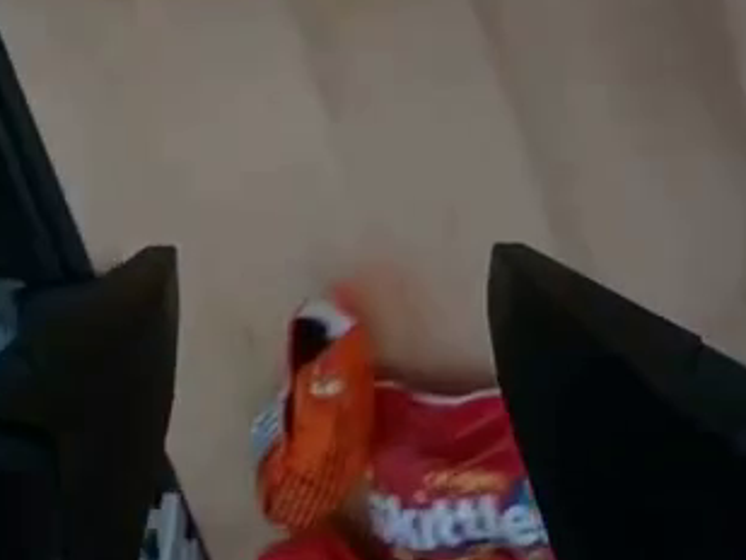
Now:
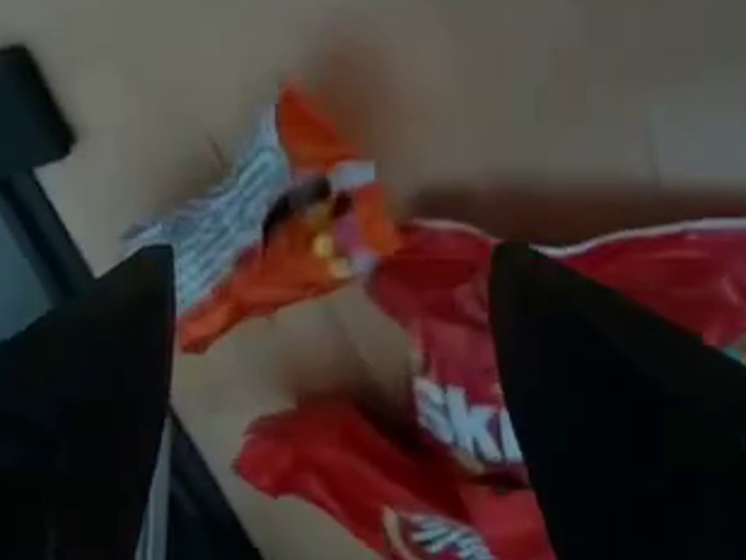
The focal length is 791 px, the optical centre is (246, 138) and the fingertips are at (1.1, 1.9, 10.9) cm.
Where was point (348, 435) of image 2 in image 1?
[331, 556]
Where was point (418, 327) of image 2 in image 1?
[366, 447]
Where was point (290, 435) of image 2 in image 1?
out of view
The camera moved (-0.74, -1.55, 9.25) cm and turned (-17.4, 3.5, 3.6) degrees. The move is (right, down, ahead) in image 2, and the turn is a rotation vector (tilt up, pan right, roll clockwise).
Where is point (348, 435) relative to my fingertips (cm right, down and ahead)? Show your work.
Same point in image 1: (331, 556)
Lens distortion: small
Without the rotation = (331, 556) rotated by (17.4, -3.5, -3.6) degrees = (292, 279)
Shift in y = 279 − 435 = -156 px
Pixels from centre = 279 − 138 = 141 px
Depth = (focal length × move down − pixels from centre × move ahead) / shift = (791 × (-1.55) − 141 × 9.25) / (-156) = (-1226.05 − 1304.25) / (-156) = -2530.3 / (-156) = 16.2 cm
Right of the camera = (x − centre x) × depth / focal length = (348 − 246) × 16.2 / 791 = 2.1 cm
Down from the camera = (y − centre y) × depth / focal length = (435 − 138) × 16.2 / 791 = 6.1 cm
Offset = (right, down, depth) − fingertips = (2.1, 6.1, 16.2) − (1.1, 1.9, 10.9) = (1.0, 4.2, 5.3) cm
Between the fingers? no
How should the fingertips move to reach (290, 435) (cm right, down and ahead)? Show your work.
Same point in image 1: out of view, so can't triangulate
Depth by eye ≈ 15.9 cm
Right of the camera = (x − centre x) × depth / focal length = (290 − 246) × 15.9 / 791 = 0.9 cm
Down from the camera = (y − centre y) × depth / focal length = (435 − 138) × 15.9 / 791 = 6.0 cm
Offset = (right, down, depth) − fingertips = (0.9, 6.0, 15.9) − (1.1, 1.9, 10.9) = (-0.2, 4.1, 5.0) cm
Between the fingers? no
